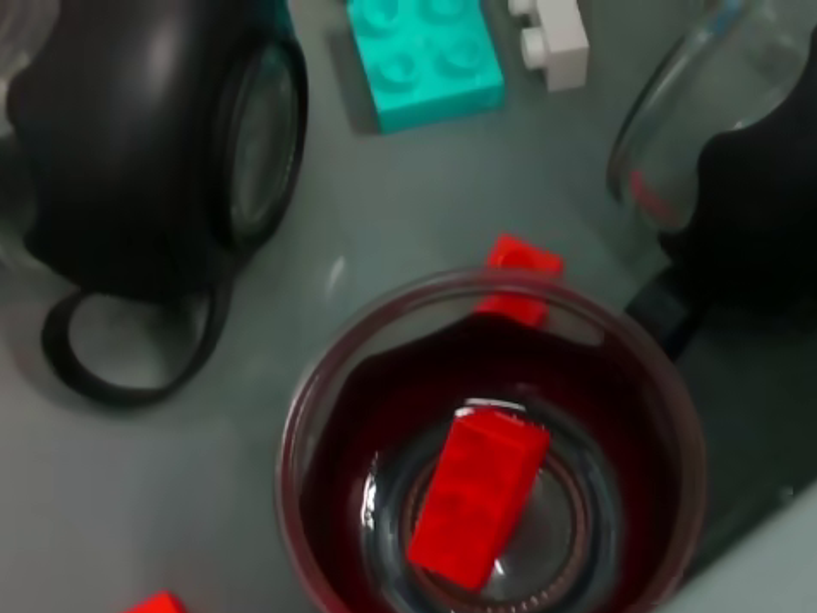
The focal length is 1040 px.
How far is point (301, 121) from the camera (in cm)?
22.5
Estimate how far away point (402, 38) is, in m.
0.250
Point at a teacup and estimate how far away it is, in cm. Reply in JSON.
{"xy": [491, 490], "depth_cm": 20.9}
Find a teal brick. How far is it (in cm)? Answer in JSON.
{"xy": [428, 62], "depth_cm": 24.9}
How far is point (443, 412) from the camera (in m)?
0.220
